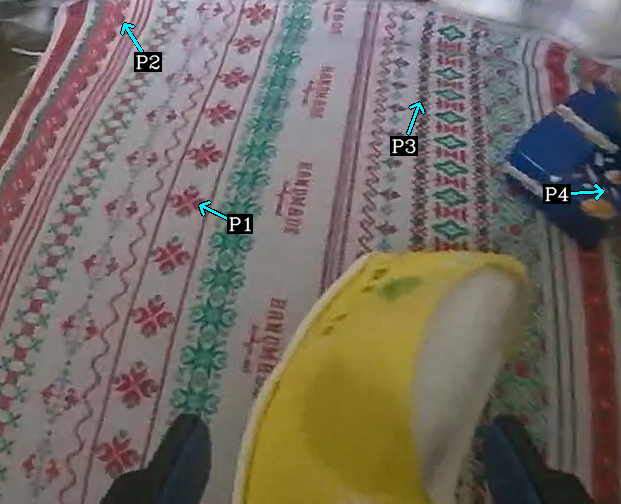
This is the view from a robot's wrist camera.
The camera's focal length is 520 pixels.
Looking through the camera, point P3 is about 259 mm away.
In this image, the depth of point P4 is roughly 203 mm.
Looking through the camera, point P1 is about 225 mm away.
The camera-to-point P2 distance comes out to 293 mm.
